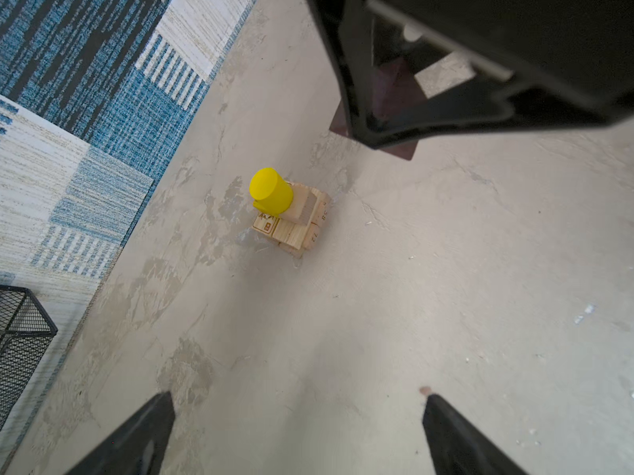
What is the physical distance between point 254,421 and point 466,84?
1.008 feet

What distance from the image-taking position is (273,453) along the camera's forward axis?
0.835ft

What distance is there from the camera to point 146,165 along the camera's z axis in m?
0.473

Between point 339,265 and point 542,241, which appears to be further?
point 339,265

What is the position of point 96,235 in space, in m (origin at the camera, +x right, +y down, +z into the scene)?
(-0.387, -0.003, 0.441)

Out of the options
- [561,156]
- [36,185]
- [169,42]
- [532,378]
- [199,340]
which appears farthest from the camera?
[169,42]

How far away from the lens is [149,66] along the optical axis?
0.431 meters

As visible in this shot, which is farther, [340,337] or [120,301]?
[120,301]

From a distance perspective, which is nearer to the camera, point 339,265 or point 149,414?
point 149,414

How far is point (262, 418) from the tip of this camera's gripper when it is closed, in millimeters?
216

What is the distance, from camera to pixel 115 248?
0.469 m

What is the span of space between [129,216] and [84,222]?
0.067 meters

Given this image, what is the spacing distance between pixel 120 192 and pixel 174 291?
0.226 metres

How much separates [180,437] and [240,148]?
35.7cm

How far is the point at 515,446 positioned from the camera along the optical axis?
196 millimetres

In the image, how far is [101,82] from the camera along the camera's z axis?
38.6 cm

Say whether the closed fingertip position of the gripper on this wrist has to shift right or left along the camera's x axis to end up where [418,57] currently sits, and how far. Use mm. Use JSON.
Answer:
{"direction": "right", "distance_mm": 49}

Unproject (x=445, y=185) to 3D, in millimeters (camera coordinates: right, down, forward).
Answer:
(122, -47, 262)

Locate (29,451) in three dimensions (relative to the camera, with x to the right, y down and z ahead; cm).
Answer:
(-45.7, 31.9, 40.0)

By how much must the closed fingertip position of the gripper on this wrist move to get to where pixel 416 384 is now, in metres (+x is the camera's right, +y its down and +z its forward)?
(0.088, 0.064, 0.131)

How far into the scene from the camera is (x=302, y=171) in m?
0.337

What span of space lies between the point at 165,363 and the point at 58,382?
257 mm

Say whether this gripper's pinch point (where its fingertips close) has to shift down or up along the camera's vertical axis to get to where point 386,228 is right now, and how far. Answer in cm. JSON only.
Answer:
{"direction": "up", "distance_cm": 5.6}

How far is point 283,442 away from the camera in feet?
0.834

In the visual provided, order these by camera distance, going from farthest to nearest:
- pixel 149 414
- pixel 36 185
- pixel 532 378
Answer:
pixel 36 185 > pixel 532 378 > pixel 149 414

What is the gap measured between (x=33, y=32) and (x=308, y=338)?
503 mm

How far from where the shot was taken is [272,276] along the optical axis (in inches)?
12.21
